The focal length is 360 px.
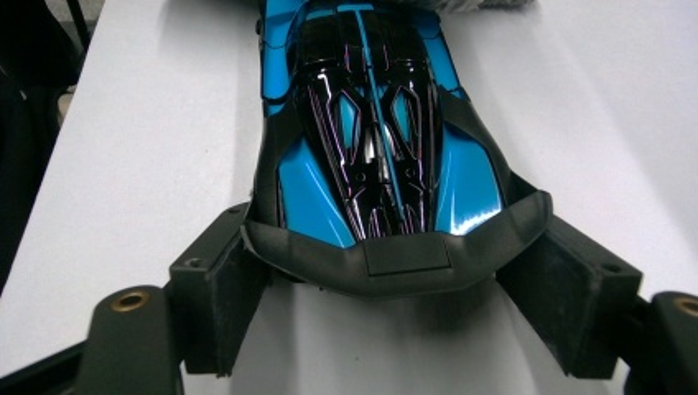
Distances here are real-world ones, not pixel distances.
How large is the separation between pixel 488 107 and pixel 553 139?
1.05 inches

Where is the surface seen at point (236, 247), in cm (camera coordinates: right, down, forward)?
(-2.2, 1.0, 6.9)

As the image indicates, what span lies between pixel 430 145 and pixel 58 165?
125 millimetres

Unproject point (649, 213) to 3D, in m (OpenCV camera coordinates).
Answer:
(0.100, 0.005, 0.118)

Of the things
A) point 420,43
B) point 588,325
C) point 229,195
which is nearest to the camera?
point 588,325

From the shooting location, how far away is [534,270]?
0.076m

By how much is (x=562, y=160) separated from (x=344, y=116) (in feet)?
0.296

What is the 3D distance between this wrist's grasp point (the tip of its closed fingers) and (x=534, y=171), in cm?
6.0

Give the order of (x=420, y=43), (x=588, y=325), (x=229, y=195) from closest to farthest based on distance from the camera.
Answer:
(x=588, y=325) < (x=420, y=43) < (x=229, y=195)

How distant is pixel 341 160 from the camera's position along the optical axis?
79mm

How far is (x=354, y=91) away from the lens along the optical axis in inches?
3.36

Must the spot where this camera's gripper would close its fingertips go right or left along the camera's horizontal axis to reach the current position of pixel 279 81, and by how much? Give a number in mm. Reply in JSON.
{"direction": "left", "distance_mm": 27}

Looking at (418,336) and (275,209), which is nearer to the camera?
(275,209)

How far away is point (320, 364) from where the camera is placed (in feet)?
0.303

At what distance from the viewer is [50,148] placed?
0.217 m

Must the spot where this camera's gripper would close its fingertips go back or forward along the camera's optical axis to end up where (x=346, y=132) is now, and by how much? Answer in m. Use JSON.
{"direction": "back", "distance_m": 0.031}

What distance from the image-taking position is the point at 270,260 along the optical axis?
0.066m

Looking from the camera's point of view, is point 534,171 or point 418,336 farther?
point 534,171

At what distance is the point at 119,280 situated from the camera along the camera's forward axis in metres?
0.102

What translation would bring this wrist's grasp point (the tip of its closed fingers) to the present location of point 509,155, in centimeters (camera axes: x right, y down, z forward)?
(4.9, -2.2, 1.6)

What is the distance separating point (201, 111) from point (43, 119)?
0.566ft

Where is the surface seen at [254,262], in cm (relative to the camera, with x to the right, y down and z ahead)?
(-2.1, 1.4, 7.8)

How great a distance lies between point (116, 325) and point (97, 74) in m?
0.135

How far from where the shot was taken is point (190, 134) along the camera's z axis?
130 mm

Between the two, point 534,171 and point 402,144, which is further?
point 534,171

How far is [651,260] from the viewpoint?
0.109 m

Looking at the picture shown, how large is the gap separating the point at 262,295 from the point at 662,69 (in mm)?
189
